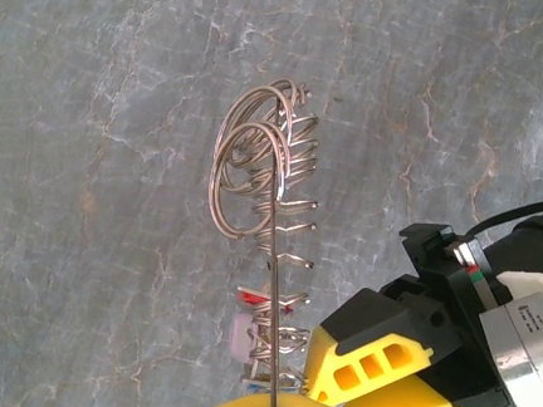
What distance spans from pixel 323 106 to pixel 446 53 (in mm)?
130

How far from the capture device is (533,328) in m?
0.146

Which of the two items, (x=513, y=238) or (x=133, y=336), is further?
(x=133, y=336)

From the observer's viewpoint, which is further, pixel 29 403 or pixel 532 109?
pixel 532 109

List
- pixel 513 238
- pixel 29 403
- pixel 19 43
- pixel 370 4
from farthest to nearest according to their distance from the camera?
pixel 370 4
pixel 19 43
pixel 29 403
pixel 513 238

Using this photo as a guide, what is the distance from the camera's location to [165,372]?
15.89 inches

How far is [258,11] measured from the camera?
0.466 m

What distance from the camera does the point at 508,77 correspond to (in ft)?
1.556

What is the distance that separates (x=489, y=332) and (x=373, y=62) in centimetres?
35.5

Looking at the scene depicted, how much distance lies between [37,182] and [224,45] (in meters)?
0.205

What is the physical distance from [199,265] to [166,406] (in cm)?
12.0

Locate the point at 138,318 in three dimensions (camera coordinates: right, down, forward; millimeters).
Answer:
(-112, 97, 410)

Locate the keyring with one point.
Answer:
[273,295]

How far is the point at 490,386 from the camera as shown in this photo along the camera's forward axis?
19.7 cm

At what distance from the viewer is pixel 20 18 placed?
44.7 cm

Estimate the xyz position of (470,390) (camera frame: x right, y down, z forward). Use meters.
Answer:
(0.082, 0.077, 0.200)

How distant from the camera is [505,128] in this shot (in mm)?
465

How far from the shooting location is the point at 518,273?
0.194 metres
